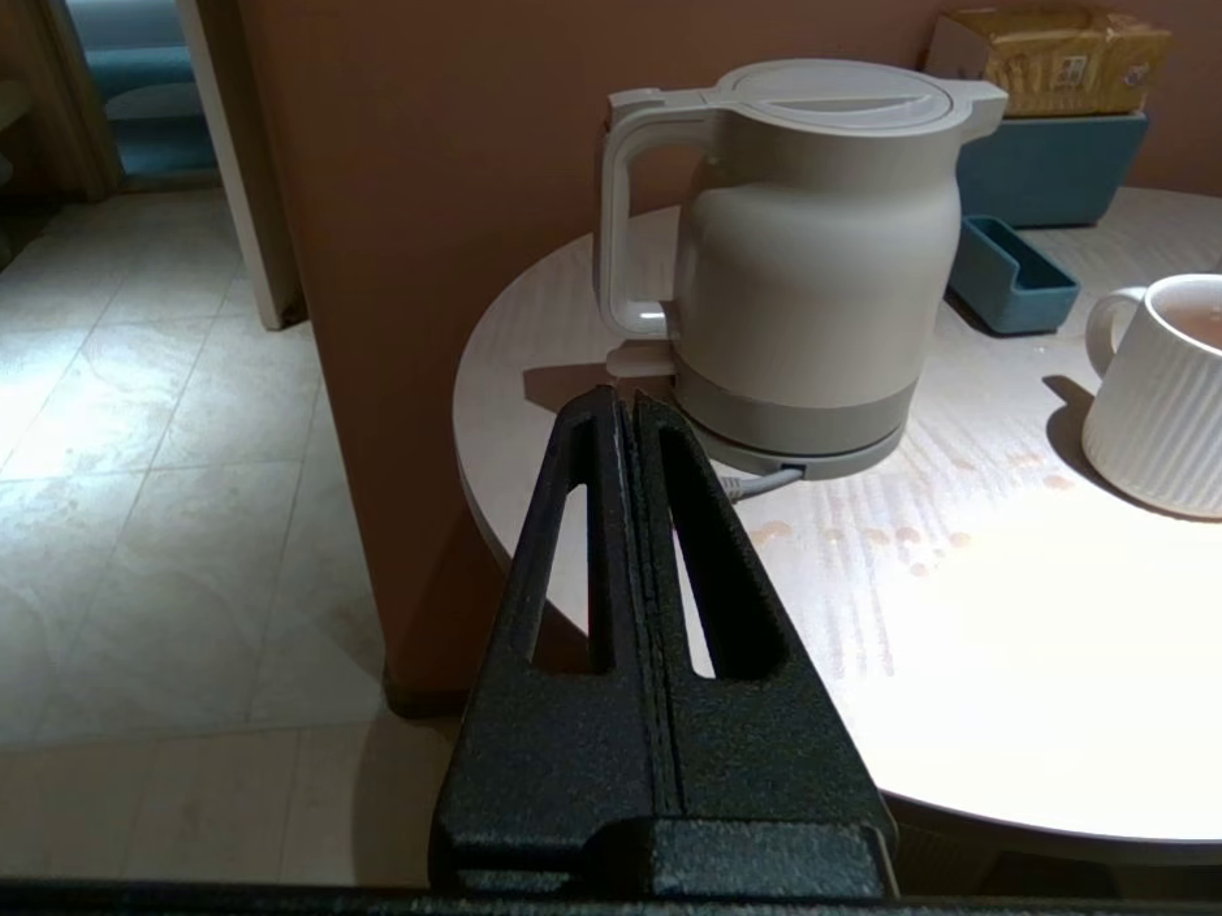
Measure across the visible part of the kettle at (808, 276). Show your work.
Physical size ≈ 17.6 cm
Edges: (595, 243), (941, 298)
Size in the image = √((941 − 595)² + (298 − 243)²) = 350 px
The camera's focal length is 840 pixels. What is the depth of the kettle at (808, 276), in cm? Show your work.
Distance from the camera = focal length × physical size / size in the image = 840 × 17.6 / 350 = 42.2 cm
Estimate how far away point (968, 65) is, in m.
0.63
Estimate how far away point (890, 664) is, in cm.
36.6
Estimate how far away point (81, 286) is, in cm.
202.8
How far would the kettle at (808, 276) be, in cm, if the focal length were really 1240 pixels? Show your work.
Distance from the camera = focal length × physical size / size in the image = 1240 × 17.6 / 350 = 62.4 cm
